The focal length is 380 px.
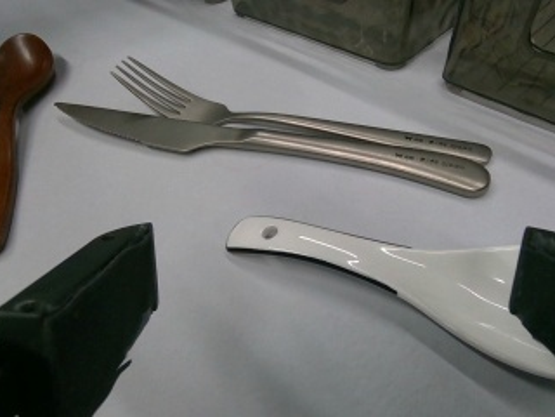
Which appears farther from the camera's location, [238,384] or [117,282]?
[238,384]

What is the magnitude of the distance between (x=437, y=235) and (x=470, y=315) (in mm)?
34

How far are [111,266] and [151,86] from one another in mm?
187

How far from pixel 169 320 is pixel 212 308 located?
0.015 metres

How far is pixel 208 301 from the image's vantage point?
136 mm

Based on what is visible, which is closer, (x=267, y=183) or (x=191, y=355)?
(x=191, y=355)

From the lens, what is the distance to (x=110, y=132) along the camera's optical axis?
0.203 m

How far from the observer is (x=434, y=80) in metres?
0.201

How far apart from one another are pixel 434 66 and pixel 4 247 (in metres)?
0.231

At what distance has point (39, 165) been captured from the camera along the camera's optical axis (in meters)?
0.199

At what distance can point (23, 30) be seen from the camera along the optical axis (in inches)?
12.52

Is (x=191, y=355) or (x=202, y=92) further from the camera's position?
(x=202, y=92)

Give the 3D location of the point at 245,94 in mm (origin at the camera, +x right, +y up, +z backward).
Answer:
(-18, 64, -215)

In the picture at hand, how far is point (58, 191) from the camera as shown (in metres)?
0.185

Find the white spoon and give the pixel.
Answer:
(411, 278)

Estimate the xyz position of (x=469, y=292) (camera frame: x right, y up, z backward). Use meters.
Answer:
(0.061, -0.027, -0.117)

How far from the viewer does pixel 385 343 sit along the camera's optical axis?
0.118 m

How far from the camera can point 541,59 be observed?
0.501ft
